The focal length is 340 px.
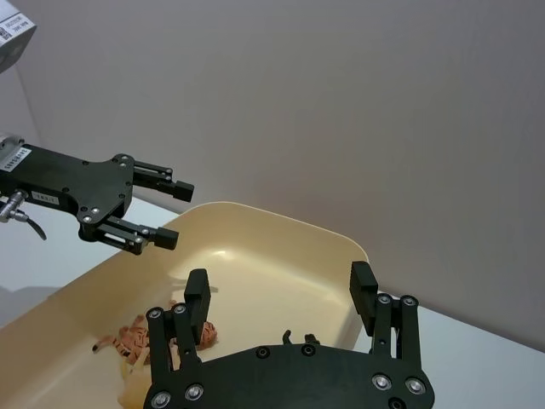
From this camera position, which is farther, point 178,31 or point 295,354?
point 178,31

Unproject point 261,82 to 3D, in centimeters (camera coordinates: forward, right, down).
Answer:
(38.6, -1.2, -14.1)

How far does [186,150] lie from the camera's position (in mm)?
508

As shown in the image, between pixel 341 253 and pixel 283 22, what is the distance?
0.26 m

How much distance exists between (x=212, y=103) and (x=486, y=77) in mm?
304

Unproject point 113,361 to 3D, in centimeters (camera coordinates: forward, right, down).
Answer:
(33.9, -16.1, 16.0)

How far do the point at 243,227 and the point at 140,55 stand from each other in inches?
11.01

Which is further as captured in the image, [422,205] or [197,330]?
[422,205]

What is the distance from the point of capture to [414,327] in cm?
13.8

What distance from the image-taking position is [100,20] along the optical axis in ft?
1.56

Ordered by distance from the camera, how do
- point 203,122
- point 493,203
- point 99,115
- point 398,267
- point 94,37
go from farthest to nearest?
point 99,115, point 94,37, point 203,122, point 398,267, point 493,203

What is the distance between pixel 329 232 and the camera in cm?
40.1

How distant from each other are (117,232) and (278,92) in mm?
229

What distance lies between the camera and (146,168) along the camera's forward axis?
327 mm

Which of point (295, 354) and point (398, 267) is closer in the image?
point (295, 354)

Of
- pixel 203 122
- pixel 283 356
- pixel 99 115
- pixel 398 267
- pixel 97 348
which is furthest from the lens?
pixel 99 115

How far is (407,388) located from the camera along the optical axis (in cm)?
10.3

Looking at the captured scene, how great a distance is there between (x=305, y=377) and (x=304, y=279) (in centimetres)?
33.4

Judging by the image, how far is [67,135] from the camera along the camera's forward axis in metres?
0.67

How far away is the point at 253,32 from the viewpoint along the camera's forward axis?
0.36m

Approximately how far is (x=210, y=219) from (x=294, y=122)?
180 mm

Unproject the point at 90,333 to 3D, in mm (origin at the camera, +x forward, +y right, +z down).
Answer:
(350, -190, 136)

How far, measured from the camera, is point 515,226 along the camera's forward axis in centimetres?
31.6
